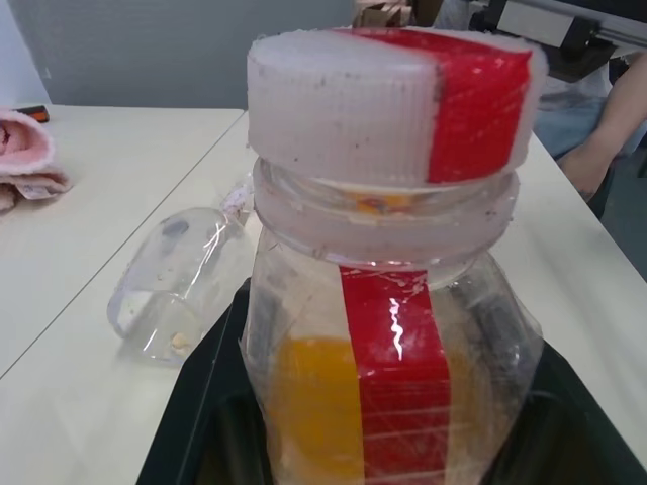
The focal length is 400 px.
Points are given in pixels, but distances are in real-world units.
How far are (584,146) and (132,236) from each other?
3.068ft

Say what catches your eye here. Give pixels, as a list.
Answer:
- wine glass (166, 298)
- bottle (389, 332)

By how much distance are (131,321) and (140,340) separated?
1.2 centimetres

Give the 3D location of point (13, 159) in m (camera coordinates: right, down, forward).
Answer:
(-0.291, -0.077, 0.369)

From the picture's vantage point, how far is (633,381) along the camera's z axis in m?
0.219

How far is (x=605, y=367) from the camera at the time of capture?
0.742 feet

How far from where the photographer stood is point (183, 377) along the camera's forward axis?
0.064 meters

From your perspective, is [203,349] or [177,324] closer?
[203,349]

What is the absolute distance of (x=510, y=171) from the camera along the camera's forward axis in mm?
64

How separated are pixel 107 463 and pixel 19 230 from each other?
26.8cm

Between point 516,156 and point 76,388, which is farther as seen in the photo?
point 76,388

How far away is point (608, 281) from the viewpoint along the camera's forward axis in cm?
28.2

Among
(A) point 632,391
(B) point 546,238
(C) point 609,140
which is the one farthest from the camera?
(C) point 609,140

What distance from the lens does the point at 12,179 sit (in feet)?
1.213

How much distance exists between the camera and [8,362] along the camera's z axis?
0.239 m

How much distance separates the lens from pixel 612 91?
856mm

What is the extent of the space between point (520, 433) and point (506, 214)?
3.6 centimetres

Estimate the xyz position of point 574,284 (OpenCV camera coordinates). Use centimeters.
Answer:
(17.6, 3.0, 28.1)
